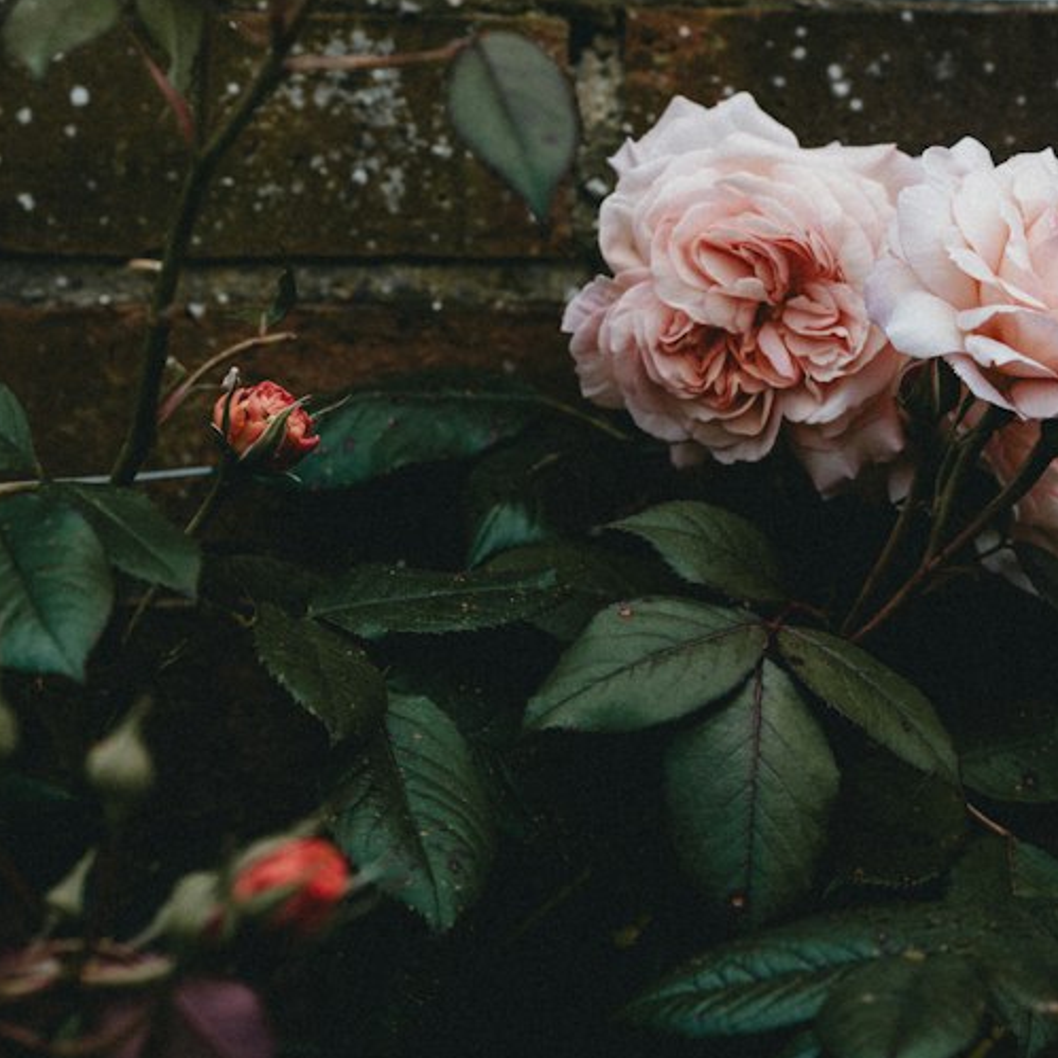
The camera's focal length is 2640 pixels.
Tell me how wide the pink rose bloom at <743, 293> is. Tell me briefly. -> Probably around 8.1 cm.
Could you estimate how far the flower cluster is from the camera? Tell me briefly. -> About 63.7 cm.
